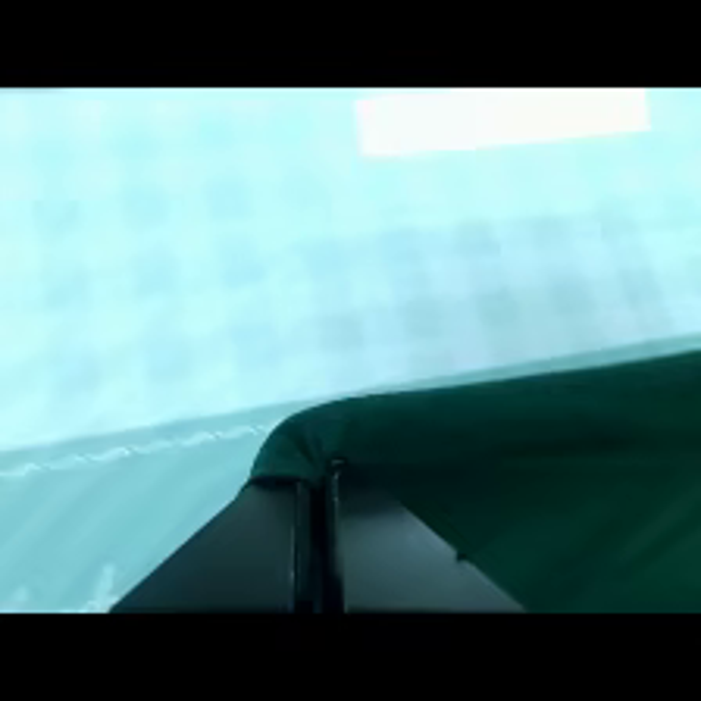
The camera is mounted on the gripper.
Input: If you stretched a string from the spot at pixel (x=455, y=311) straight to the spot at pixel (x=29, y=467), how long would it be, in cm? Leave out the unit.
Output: 39.4
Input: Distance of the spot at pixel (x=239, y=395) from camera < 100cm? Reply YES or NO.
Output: YES
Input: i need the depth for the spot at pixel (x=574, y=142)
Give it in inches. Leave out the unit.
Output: 31.3
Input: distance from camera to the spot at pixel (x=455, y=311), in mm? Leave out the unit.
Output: 703
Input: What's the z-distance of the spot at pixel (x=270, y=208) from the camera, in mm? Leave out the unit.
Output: 718
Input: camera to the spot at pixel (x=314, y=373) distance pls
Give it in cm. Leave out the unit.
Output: 66.1
